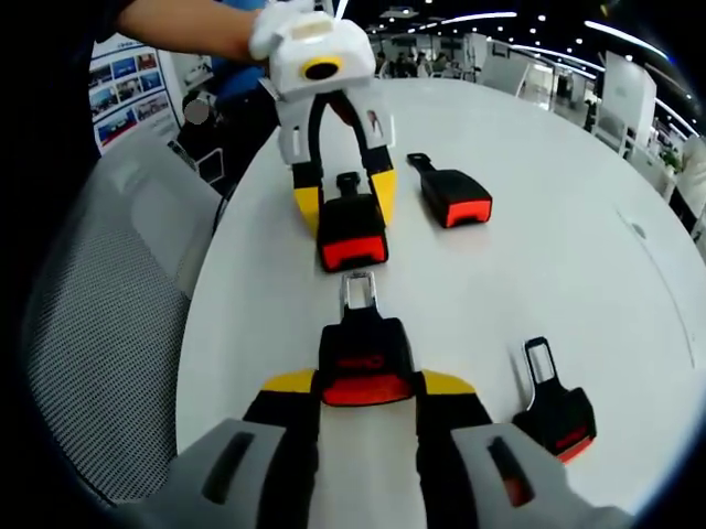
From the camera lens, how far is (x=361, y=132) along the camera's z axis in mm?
170

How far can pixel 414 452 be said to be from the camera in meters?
0.095

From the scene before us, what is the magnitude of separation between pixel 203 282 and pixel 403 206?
0.216 metres

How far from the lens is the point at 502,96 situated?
0.745 m

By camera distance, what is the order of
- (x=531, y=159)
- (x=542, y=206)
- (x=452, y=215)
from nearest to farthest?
(x=452, y=215)
(x=542, y=206)
(x=531, y=159)

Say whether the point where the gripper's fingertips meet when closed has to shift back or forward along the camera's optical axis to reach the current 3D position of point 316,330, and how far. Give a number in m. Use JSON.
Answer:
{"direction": "forward", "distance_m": 0.026}

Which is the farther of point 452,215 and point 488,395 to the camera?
point 452,215

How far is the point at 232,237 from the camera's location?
0.768 ft

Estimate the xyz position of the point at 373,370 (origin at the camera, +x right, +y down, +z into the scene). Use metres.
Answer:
(0.005, 0.049, 0.106)

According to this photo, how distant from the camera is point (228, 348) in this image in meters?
0.148

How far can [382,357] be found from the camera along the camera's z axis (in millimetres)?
111

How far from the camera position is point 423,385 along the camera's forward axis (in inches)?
3.64

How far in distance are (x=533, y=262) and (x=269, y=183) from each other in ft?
1.100

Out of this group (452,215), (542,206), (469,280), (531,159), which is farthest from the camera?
(531,159)

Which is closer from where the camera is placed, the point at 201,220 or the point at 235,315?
the point at 235,315

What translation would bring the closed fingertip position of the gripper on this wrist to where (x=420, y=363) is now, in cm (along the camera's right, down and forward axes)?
(3.1, -0.6, 0.3)

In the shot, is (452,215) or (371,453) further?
(452,215)

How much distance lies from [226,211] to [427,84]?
1.218m

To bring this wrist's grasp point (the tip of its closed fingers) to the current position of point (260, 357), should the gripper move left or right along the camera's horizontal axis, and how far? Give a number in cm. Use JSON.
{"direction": "left", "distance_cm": 7.5}

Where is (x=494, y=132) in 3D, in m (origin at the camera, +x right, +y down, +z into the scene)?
(0.269, -0.280, 0.358)

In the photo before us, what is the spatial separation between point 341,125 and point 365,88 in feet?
1.139

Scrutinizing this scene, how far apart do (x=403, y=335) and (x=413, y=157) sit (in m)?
0.245

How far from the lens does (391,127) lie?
0.167m

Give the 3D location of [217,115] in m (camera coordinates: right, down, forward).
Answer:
(-0.673, -0.718, 0.743)

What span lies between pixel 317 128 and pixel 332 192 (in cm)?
8.7

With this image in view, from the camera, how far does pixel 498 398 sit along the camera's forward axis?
0.105 metres

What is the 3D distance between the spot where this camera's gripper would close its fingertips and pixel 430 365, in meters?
0.037
